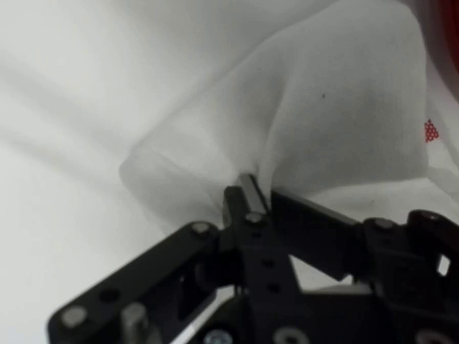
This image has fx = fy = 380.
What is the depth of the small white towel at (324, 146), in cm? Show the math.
Physical size ~ 13.0 cm
Opposite edges: (154, 211), (426, 108)
Size in pixels = sqrt((426 - 154)**2 + (211 - 108)**2) = 291 px
Depth = focal length * physical size / size in pixels = 380 * 13.0 / 291 = 17.0 cm
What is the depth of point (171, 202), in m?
0.180
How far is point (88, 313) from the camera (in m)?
0.087
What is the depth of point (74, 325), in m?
0.083
